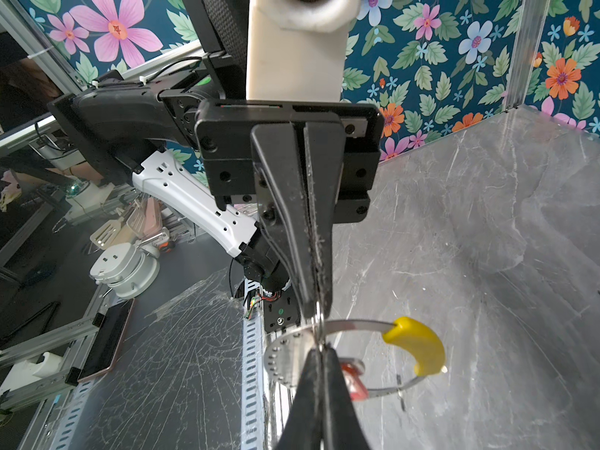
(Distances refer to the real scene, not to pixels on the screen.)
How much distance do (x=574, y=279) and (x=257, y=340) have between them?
20.97 inches

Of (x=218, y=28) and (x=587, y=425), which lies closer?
(x=218, y=28)

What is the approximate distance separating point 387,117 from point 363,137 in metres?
0.635

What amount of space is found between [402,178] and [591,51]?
0.456 m

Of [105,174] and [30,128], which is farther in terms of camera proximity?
[30,128]

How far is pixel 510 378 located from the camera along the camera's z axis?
321mm

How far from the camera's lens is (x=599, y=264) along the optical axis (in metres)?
0.357

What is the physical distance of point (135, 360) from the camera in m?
0.568

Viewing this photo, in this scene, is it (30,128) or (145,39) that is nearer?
(145,39)

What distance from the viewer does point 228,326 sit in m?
0.533

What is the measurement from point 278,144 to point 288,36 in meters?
0.047

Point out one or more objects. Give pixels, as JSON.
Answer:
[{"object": "red-tagged key", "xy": [353, 380]}]

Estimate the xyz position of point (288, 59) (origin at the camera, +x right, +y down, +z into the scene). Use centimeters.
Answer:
(-0.5, -7.6, 12.2)

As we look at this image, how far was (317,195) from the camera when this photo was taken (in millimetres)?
108

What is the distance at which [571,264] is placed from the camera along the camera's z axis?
372 millimetres

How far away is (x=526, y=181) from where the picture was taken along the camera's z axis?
0.496 m

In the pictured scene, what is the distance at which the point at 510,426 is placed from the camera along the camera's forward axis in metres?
0.296

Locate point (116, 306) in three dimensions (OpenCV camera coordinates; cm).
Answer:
(-45.7, 19.1, 68.5)
